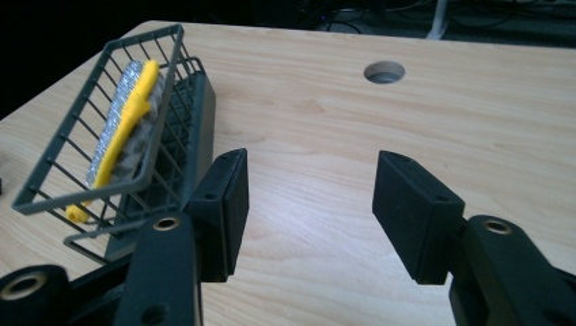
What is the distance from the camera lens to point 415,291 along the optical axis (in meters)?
0.208

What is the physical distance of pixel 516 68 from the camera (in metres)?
0.329

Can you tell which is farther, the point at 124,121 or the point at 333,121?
the point at 333,121

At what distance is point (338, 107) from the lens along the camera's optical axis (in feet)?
1.126

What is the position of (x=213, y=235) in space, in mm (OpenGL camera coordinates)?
(-18, -18, -74)

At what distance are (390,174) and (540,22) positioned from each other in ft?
6.317

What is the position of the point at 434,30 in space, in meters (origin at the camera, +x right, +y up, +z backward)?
(0.746, 0.674, -1.494)

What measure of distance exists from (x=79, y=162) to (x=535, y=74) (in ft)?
1.790

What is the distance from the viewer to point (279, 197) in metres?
0.280

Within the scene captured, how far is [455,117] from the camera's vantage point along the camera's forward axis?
302mm

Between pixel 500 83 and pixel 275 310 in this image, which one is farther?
pixel 500 83

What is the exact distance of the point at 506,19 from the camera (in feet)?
4.923

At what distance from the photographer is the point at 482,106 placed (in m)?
0.303

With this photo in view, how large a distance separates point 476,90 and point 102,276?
371 millimetres

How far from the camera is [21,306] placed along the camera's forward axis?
4.9 centimetres

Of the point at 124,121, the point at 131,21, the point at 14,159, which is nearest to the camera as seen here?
the point at 124,121

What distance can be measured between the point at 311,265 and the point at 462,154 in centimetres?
17.3

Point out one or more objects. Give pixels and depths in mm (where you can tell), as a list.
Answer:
- basket (102, 75)
- scrubber (129, 118): 192 mm
